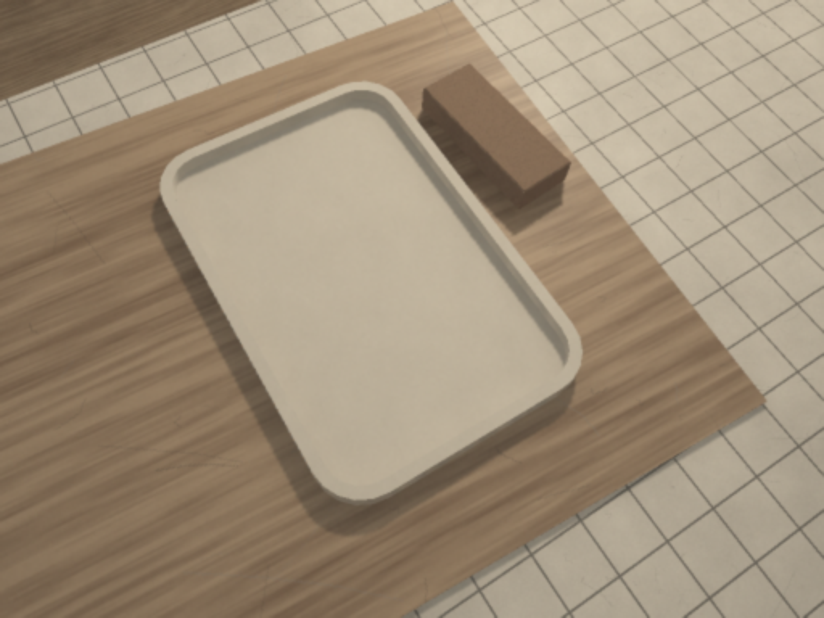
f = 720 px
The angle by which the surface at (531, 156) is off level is 0°.
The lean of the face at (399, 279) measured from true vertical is 90°.
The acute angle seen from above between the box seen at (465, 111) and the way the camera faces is 42°.
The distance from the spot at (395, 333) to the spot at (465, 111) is 129 millimeters.
